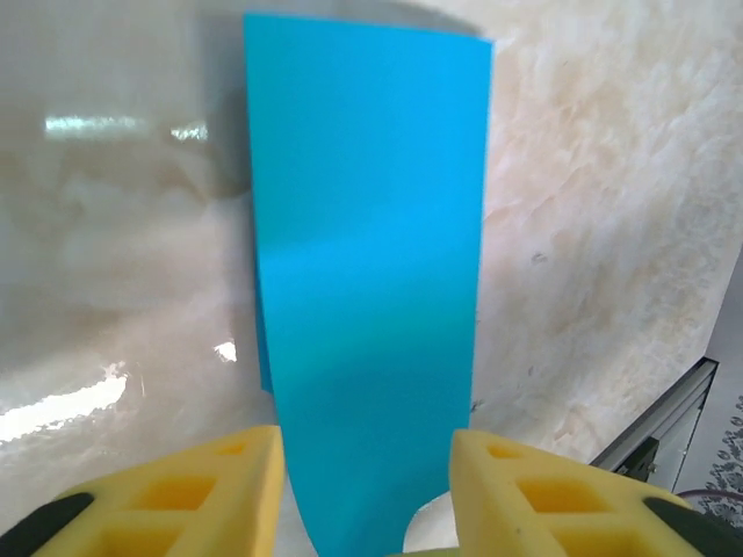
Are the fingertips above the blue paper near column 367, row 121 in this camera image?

no

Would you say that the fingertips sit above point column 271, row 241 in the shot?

no

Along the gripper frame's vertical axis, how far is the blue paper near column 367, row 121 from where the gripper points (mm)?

up 56

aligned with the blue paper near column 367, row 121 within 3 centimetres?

no

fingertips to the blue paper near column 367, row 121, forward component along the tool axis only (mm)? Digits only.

66

